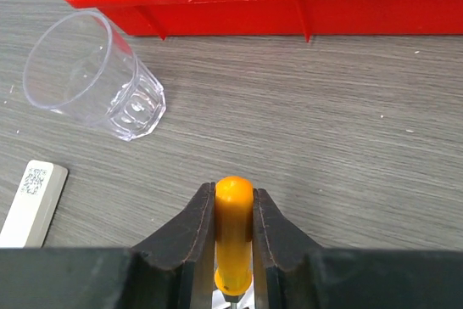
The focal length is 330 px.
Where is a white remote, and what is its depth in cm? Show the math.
Location: (29, 218)
Edge pixels: (13, 201), (52, 216)
Span in pixels = √((52 - 13)² + (216 - 201)²) = 42 px
True span ≈ 3.8 cm
Depth = focal length × true span / span in pixels = 330 × 3.8 / 42 = 29.9 cm
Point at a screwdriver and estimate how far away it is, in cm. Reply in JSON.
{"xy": [234, 198], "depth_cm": 12.0}
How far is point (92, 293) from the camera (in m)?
0.03
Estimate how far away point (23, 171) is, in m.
0.35
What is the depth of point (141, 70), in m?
0.27
